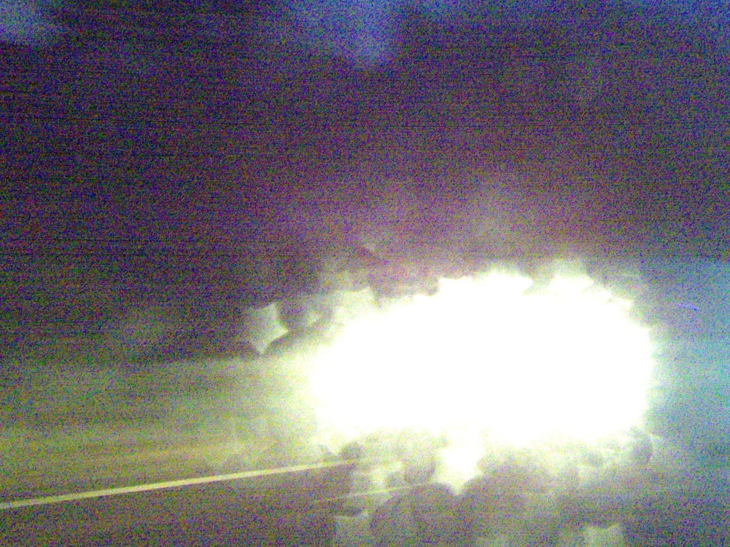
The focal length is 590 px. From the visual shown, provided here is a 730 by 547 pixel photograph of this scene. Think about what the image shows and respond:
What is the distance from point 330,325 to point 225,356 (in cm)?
195

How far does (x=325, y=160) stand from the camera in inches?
618

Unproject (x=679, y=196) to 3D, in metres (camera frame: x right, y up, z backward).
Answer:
(8.44, 2.02, -15.06)

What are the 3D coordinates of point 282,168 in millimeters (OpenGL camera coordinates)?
(-1753, 2198, -13494)

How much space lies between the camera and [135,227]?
11.6 m

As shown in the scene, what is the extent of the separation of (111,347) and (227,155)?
6.78 meters

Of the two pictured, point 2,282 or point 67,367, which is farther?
point 2,282

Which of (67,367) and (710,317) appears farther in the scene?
(67,367)

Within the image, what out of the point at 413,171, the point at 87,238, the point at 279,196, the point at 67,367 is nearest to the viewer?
the point at 67,367

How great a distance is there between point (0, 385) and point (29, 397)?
1.98ft

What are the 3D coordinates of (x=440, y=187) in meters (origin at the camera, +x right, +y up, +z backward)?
(1.91, 2.06, -14.70)

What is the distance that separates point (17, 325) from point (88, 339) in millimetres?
996

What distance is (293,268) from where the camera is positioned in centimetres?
1183

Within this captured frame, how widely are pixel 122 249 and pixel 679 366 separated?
953 cm

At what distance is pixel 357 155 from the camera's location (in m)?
14.5

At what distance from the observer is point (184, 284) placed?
10.7 m

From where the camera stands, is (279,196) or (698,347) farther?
(279,196)

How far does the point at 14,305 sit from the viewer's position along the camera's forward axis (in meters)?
9.37

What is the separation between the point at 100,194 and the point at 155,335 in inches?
159

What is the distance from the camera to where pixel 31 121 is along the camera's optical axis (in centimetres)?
1326

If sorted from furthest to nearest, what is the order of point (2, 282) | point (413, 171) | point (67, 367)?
1. point (413, 171)
2. point (2, 282)
3. point (67, 367)

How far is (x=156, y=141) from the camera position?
12.3 meters

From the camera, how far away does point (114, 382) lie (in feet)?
27.4
